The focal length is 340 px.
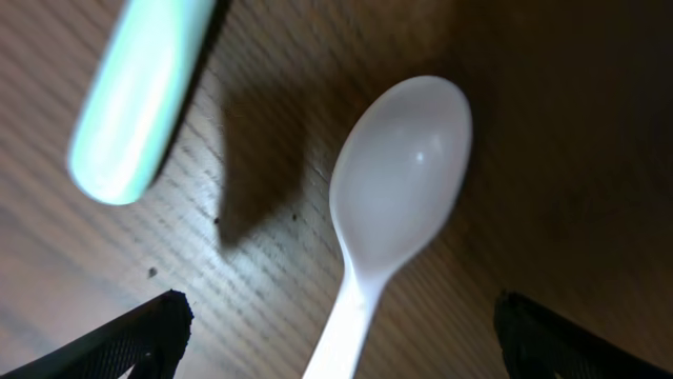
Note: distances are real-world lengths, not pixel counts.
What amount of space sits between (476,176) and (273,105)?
0.060 metres

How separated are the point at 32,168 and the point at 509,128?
0.456ft

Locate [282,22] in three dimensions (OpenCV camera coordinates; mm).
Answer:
(-14, -41, 84)

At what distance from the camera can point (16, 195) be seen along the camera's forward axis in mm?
105

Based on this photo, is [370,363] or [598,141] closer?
[598,141]

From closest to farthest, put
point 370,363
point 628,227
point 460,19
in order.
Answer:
point 460,19 → point 628,227 → point 370,363

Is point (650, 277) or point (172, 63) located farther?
point (650, 277)

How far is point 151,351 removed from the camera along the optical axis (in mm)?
82

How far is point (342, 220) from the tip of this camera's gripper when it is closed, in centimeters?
2.6

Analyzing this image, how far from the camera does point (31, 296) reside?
0.121 meters

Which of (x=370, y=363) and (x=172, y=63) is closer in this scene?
(x=172, y=63)

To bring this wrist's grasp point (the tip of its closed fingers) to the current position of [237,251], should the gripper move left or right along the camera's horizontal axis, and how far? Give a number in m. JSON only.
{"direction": "left", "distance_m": 0.032}

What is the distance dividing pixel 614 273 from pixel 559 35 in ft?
0.254

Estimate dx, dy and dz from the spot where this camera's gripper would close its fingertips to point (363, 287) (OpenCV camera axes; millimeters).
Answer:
(9, -2, 15)

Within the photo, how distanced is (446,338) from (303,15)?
11.4 cm

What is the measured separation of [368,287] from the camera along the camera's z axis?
0.361 ft

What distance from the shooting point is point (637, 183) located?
9.6 centimetres

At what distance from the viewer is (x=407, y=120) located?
0.282 ft

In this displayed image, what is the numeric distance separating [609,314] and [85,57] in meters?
0.178

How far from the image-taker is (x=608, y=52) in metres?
0.083

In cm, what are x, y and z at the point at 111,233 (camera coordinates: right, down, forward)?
(-7.4, 1.4, 10.9)

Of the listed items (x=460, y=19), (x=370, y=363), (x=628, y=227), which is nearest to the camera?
(x=460, y=19)

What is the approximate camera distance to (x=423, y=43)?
0.276 ft

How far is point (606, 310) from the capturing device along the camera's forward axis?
11.4 cm

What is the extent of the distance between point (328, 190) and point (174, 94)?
1.90 inches

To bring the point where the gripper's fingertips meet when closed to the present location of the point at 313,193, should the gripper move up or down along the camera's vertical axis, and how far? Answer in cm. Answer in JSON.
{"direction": "up", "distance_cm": 3.3}

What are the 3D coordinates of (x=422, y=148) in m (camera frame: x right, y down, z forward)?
(0.021, -0.011, 0.089)
